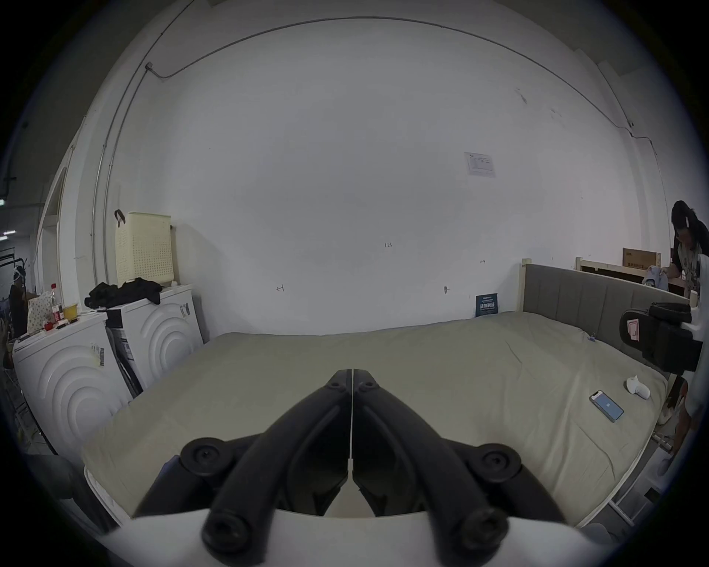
- closer: the spot at 218,221 or the spot at 310,404: The spot at 310,404
- closer: the spot at 327,109 or the spot at 213,298: The spot at 327,109
- camera depth of the spot at 465,147: 1028 mm
- estimated 3D distance, the spot at 310,404 to the spot at 465,147: 1508 mm
